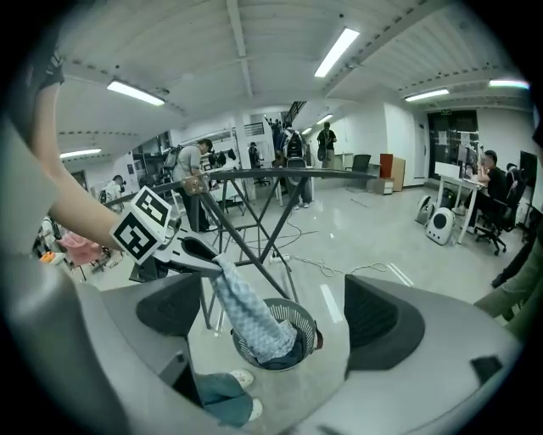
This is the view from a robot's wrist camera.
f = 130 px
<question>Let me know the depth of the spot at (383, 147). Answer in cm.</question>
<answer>252.6 cm from the camera.</answer>
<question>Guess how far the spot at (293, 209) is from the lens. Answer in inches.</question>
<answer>The depth is 98.5 in.</answer>
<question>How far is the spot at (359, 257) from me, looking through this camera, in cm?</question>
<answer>About 106.9 cm from the camera.</answer>
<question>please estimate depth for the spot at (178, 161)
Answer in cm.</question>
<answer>Roughly 149.7 cm from the viewpoint.</answer>
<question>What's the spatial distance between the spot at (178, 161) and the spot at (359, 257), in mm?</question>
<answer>Around 2503 mm.</answer>
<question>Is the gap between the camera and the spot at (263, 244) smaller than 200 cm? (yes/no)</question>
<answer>Yes</answer>
